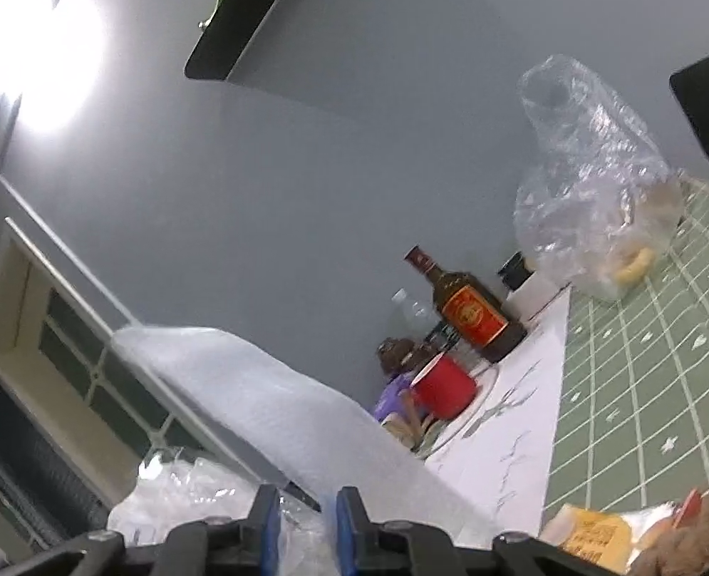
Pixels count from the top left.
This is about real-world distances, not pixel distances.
A straight line from point (120, 188) to point (187, 567) would be 1.51 m long.
Relative to the camera, point (307, 252) sits at a depth of 1.24 m.
From where the picture was taken, point (387, 332) is about 1.22 m away.
The Euclidean distance from point (233, 280) to point (245, 133) measures 0.38 m.
Out of point (233, 280) and point (187, 567), closest to the camera is point (187, 567).
Of point (688, 413) and point (245, 133), the more remote from the camera is point (245, 133).
